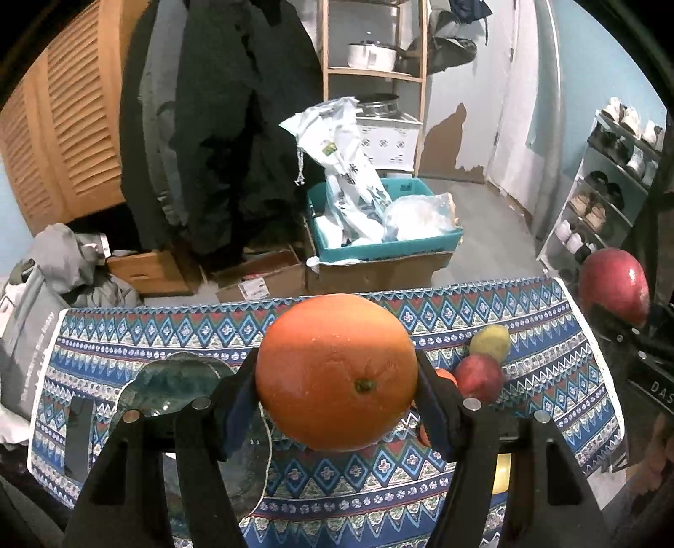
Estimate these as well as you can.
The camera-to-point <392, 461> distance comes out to 25.1 cm.
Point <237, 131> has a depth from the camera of 42.8 cm.
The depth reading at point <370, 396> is 7.7 cm.
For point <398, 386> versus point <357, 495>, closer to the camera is point <398, 386>.
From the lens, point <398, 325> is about 9.6 cm away.
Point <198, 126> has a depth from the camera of 37.4 cm.
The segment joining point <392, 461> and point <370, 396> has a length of 25.3 cm.
